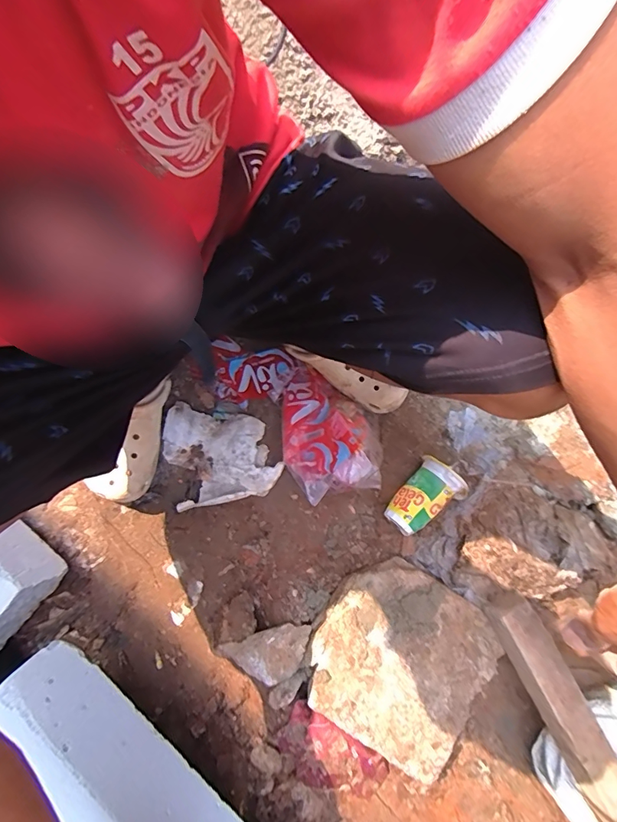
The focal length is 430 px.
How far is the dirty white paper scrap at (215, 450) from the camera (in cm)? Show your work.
Endpoints: (166, 461), (281, 461)
Actual span ≈ 16.4 cm
Span in pixels = 281 - 166 = 115 px
Distance = focal length × actual span / span in pixels = 430 × 16.4 / 115 = 61.3 cm
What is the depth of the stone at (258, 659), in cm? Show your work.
Endpoints: (222, 657), (311, 627)
Actual span ≈ 11.3 cm
Span in pixels = √((311 - 222)² + (657 - 627)²) = 94 px
Distance = focal length × actual span / span in pixels = 430 × 11.3 / 94 = 51.7 cm
